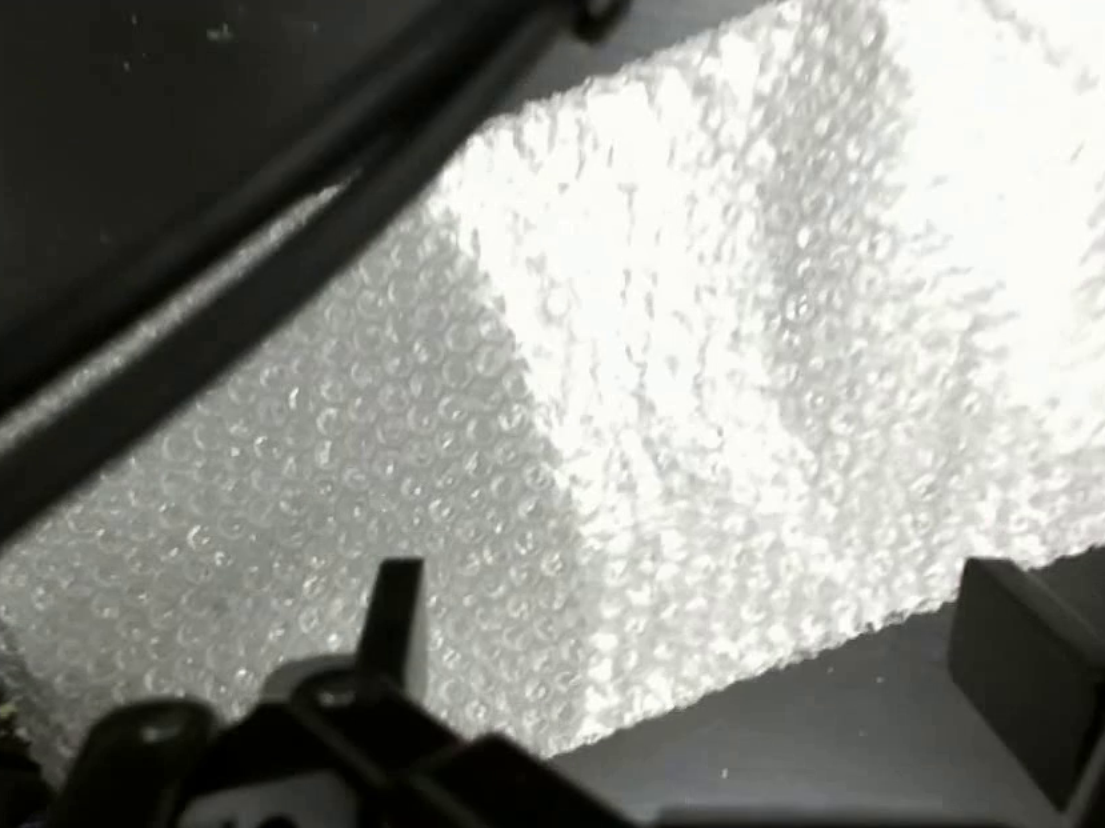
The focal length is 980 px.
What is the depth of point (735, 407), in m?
0.346
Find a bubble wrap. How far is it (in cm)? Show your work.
Pixel: (852, 304)
Opposite edges: (558, 98), (778, 664)
Span in the image = sqrt((778 - 558)^2 + (664 - 98)^2) = 607 px
True span ≈ 21.7 cm
Depth = focal length * true span / span in the image = 980 * 21.7 / 607 = 35.0 cm
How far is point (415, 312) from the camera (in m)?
0.337
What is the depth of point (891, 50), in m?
0.332
